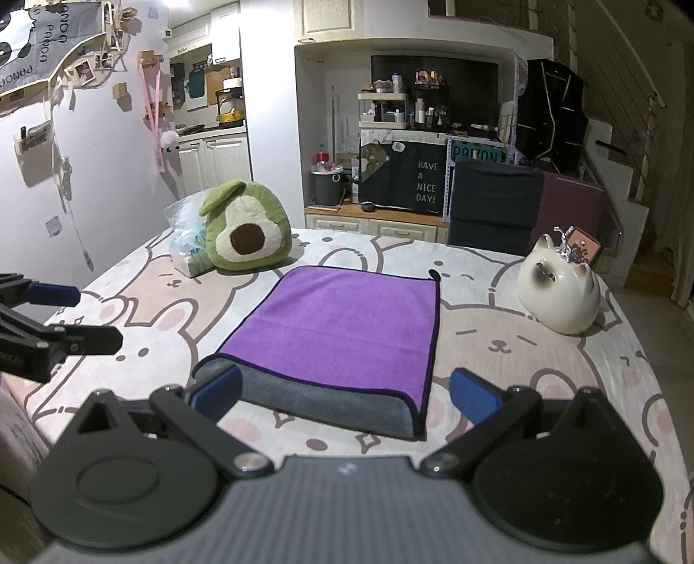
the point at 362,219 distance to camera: 2.325 m
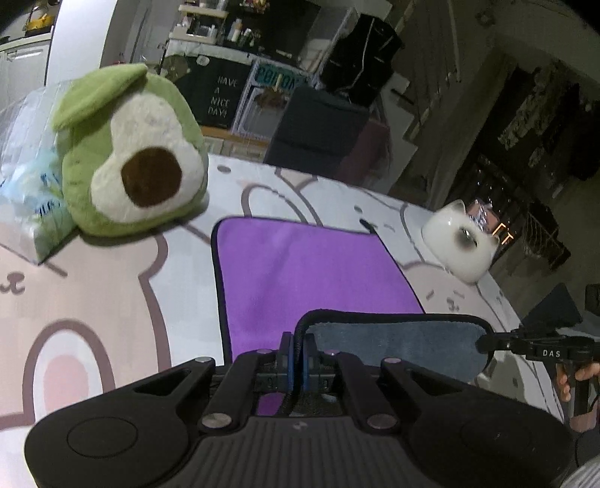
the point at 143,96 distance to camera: 0.209 m
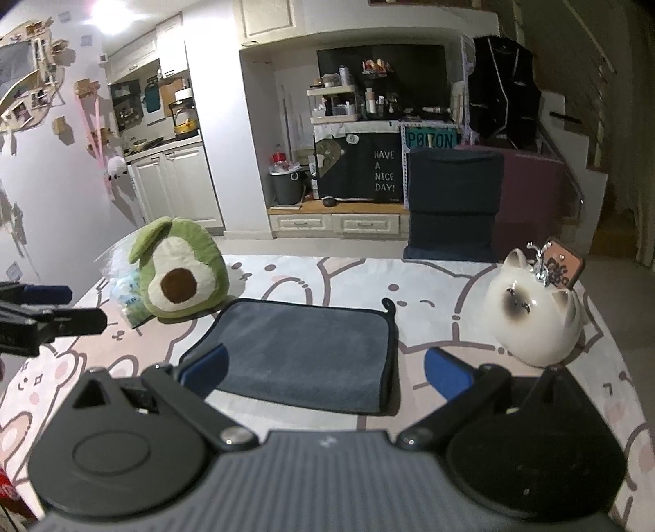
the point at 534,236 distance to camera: 1.658 m
